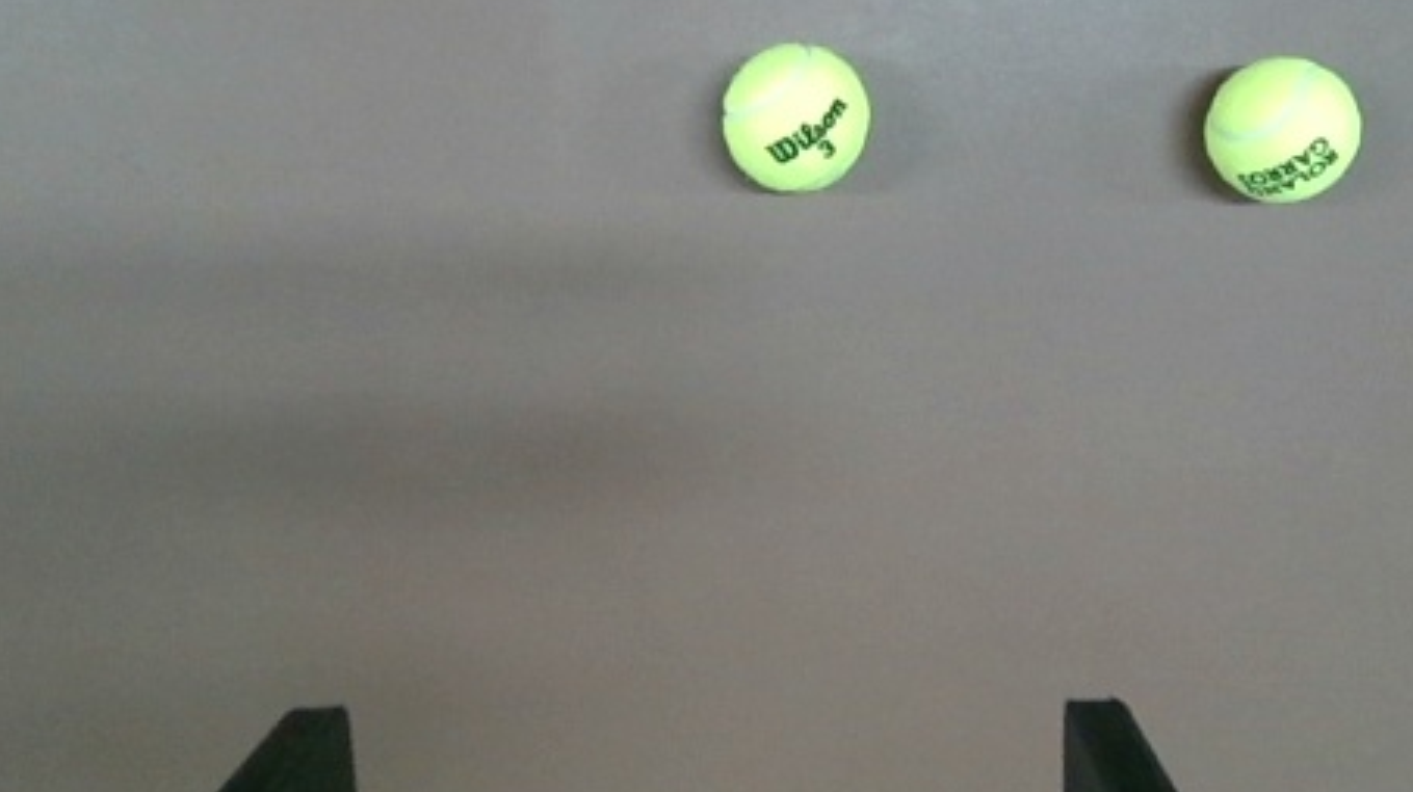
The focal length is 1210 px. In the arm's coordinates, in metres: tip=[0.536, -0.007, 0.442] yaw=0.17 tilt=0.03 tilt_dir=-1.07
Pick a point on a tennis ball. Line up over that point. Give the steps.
Tennis ball: pixel (793, 107)
Spot straight below the gripper: (752, 281)
Gap right in the picture ≈ 0.021 m
Gap up in the picture ≈ 0.086 m
Picture right, in the arm's axes = (cos(yaw), sin(yaw)) = (cos(0.17), sin(0.17)) = (0.986, 0.169)
Picture up, in the arm's axes = (-sin(yaw), cos(yaw)) = (-0.169, 0.986)
Move = gap right × picture right + gap up × picture up = 0.021 × (0.986, 0.169) + 0.086 × (-0.169, 0.986) = (0.006, 0.088) m
Goal = tip + move = (0.536, -0.007) + (0.006, 0.088) = (0.542, 0.081) m
Length of the move = √(0.006² + 0.088²) = 0.088 m
Lined up before moving (within 0.02 m)? 0.088 ≥ 0.02, so no
